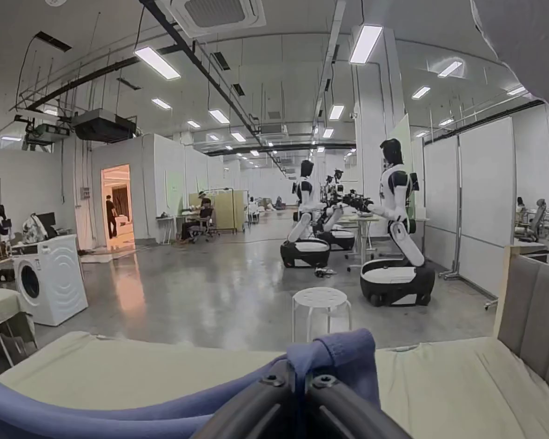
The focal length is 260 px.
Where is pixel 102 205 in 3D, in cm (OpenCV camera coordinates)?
(-514.3, -56.3, 693.7)

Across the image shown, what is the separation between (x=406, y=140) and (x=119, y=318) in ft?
13.05

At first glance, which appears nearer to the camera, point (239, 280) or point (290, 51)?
point (239, 280)

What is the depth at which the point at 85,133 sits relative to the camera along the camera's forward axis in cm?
569.1

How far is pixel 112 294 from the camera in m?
3.04

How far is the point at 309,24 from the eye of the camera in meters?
5.27

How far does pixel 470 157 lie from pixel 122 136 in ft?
26.13

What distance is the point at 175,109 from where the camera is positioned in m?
8.02

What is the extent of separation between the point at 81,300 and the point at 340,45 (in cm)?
750.4

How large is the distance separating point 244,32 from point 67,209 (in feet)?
21.76

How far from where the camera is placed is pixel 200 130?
8.14 meters

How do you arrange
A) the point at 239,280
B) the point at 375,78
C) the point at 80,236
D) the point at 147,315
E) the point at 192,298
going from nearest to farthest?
the point at 147,315 → the point at 192,298 → the point at 239,280 → the point at 375,78 → the point at 80,236

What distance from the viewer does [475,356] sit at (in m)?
0.65

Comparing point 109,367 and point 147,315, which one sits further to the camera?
point 147,315

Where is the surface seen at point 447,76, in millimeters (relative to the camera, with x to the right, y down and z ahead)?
(5099, -4579, 6248)

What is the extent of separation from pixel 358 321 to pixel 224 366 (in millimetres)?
1540

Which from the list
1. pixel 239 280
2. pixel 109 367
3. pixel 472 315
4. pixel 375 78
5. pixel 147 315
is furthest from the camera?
pixel 375 78

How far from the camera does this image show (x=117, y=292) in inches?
122.11

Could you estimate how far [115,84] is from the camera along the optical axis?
266.49 inches

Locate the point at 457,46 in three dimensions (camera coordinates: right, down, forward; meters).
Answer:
(4.749, -4.957, 5.118)

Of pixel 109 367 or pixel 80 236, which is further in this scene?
pixel 80 236

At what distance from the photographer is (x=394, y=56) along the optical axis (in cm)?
532.8

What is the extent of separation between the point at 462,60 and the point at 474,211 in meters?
6.43
